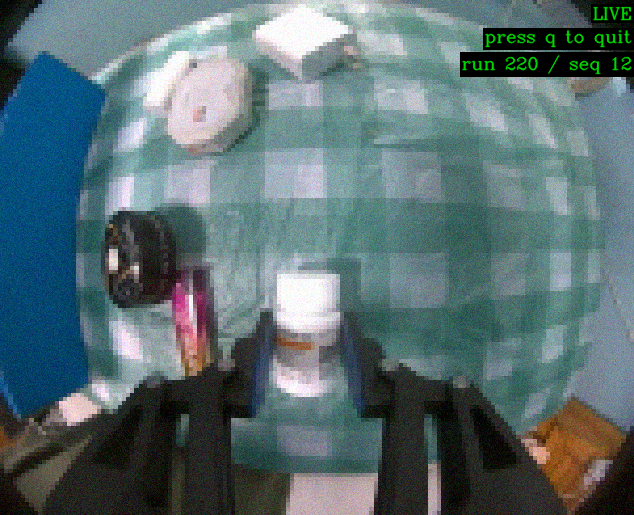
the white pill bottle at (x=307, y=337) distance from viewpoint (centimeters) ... 10.1
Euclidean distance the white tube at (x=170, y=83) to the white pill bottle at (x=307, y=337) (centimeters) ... 18.1
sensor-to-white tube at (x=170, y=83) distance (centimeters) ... 11.8
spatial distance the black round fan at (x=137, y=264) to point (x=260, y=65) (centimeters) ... 15.3
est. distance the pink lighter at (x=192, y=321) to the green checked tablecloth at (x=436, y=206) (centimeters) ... 15.5
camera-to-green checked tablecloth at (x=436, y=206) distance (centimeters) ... 12.4
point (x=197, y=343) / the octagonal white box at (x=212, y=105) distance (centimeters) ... 14.1
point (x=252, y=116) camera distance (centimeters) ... 13.4
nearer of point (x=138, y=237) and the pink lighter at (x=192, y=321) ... point (x=138, y=237)
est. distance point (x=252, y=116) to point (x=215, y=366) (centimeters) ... 14.0
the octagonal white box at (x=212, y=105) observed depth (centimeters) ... 11.5
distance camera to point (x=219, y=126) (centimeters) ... 11.6
